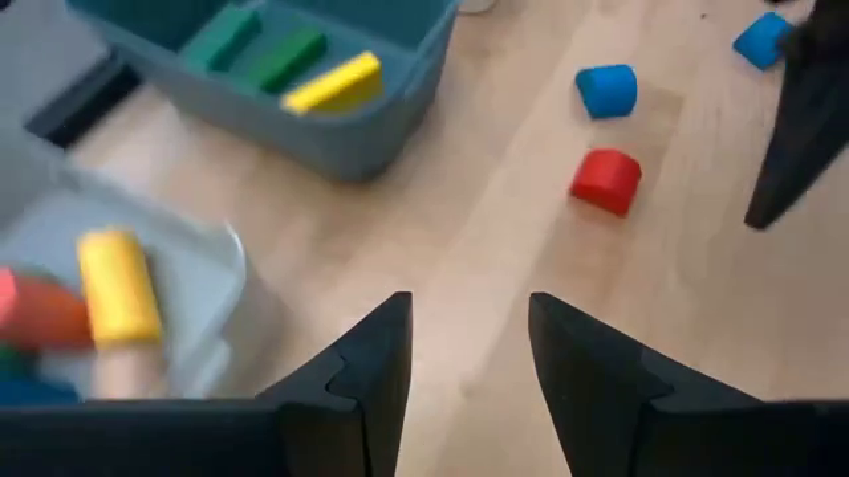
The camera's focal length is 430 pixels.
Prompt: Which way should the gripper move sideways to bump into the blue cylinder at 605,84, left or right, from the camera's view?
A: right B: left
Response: A: right

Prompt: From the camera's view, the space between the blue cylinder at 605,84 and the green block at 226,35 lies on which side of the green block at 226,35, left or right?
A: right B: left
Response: A: right

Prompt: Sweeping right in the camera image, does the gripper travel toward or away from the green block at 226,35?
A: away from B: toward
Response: A: away from

